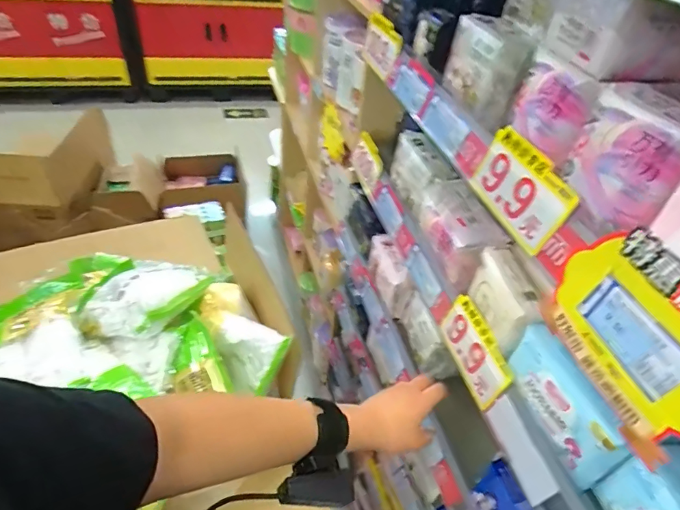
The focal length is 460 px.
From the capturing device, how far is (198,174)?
7.016 feet

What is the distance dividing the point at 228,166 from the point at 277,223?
0.36m

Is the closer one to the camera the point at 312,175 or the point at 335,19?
the point at 335,19

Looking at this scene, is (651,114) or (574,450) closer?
(651,114)

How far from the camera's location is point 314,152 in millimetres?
1283

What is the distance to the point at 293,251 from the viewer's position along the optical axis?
2.02 meters

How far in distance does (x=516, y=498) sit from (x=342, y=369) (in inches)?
29.26

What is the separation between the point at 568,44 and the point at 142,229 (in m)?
1.24

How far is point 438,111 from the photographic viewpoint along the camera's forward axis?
540mm

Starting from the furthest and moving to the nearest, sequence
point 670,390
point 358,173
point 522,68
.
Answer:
point 358,173 > point 522,68 > point 670,390

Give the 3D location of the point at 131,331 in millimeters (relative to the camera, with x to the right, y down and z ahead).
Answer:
(-382, 141, 833)

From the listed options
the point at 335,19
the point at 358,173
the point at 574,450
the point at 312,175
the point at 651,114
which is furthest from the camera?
the point at 312,175

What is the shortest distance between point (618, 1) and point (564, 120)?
0.09 metres

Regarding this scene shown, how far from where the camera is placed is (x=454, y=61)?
518mm

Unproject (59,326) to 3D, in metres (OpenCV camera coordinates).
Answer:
(-0.498, 0.127, 0.809)

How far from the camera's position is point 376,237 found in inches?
33.36

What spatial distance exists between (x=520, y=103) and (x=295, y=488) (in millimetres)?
421

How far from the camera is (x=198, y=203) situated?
5.869ft

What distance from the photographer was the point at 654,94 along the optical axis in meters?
0.33

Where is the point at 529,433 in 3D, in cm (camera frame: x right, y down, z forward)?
(18.5, 17.5, 44.6)

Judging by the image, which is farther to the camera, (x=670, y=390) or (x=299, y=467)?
(x=299, y=467)

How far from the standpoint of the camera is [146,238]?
4.441ft

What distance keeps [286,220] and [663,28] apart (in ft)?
5.74
